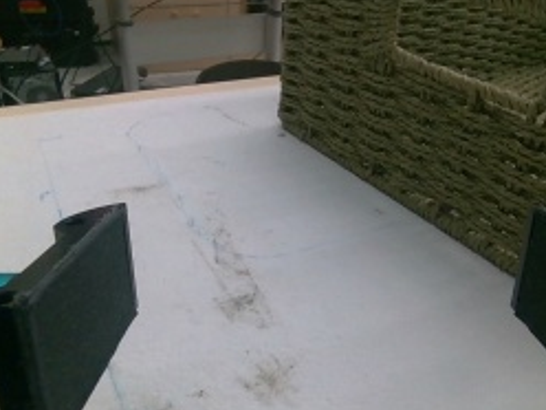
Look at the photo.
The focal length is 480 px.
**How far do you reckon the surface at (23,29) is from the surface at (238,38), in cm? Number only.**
123.2

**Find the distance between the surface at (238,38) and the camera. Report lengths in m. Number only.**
1.860

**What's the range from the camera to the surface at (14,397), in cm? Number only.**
6.7

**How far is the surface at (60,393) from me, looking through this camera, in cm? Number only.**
7.1

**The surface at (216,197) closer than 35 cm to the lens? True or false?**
True.

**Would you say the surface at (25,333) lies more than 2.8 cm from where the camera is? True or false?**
True.

